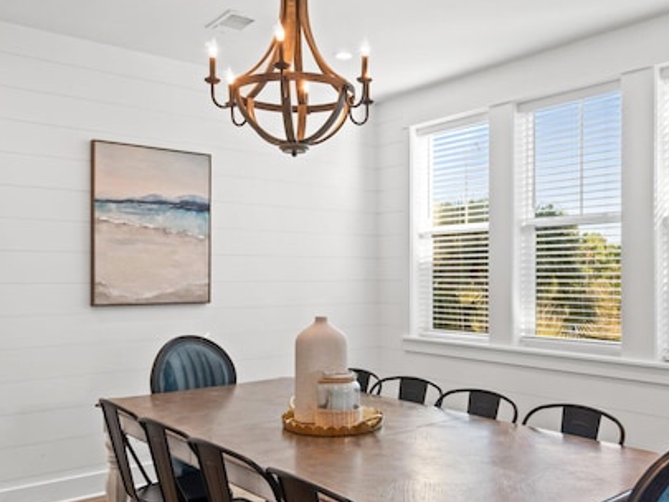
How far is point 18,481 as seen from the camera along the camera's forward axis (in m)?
3.94

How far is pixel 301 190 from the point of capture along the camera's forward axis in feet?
17.0

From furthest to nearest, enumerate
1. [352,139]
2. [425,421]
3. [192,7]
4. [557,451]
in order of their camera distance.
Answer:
1. [352,139]
2. [192,7]
3. [425,421]
4. [557,451]

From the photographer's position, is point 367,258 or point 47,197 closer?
point 47,197

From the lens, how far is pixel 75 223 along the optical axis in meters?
4.18

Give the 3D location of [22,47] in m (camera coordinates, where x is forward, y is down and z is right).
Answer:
(4.05, -1.18, -1.81)

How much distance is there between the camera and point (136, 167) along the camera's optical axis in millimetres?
4377

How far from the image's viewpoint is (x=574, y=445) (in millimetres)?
2295

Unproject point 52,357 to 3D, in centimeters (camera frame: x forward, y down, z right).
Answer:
(407, 64, -168)

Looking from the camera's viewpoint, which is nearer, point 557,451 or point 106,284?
point 557,451

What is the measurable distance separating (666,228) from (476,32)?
1582mm

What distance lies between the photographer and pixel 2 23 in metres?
3.99

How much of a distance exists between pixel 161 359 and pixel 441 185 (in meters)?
2.62

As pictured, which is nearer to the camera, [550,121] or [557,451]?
[557,451]

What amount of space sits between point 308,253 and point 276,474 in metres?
3.49

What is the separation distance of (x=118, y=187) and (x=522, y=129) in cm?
268

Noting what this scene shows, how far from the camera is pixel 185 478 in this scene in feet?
10.0

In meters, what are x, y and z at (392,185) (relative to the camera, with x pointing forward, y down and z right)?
(5.49, -0.53, 0.48)

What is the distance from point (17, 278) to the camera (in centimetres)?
398

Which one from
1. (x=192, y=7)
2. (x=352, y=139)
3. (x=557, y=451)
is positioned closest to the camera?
(x=557, y=451)

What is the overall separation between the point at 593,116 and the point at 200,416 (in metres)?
2.92

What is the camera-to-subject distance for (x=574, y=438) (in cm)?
238

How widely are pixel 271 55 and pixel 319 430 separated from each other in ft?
4.76
